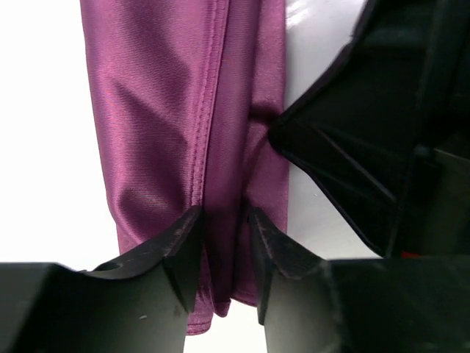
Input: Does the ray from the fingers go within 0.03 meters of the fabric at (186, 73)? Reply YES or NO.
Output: NO
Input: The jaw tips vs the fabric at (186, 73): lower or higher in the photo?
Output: lower
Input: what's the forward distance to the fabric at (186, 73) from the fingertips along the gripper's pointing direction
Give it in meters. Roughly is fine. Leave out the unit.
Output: 0.04
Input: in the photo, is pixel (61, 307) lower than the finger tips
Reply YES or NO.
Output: YES
